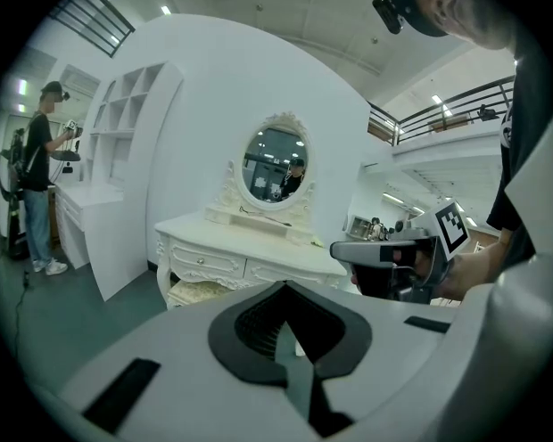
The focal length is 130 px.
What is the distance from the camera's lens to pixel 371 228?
3.244 meters

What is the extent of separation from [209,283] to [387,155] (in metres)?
3.625

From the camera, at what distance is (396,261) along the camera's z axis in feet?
0.406

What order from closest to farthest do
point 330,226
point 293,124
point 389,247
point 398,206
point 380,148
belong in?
point 389,247 < point 293,124 < point 330,226 < point 380,148 < point 398,206

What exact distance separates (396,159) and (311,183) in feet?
9.284

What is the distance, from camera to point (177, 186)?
912 millimetres

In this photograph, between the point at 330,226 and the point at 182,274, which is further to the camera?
the point at 330,226

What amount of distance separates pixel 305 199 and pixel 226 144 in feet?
2.258

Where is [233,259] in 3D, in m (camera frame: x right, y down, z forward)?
(-0.199, 0.179, 0.593)

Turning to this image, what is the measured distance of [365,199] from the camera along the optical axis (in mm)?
3430

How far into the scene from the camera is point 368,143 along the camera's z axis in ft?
7.113

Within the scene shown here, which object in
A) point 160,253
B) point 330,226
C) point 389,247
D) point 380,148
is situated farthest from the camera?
point 380,148

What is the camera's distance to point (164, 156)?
0.859 m

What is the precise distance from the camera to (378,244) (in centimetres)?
13.2

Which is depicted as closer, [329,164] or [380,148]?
[329,164]

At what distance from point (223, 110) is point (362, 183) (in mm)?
3831

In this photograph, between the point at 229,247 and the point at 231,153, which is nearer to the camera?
the point at 229,247

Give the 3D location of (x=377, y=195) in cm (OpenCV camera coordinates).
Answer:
(304.3, -76.2, 342.7)

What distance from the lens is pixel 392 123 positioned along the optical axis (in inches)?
82.99

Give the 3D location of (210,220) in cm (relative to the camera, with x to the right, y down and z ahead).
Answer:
(-42.6, -0.2, 82.9)

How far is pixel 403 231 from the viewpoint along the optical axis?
154mm

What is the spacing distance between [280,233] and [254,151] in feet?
1.988

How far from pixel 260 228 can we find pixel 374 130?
3.306m
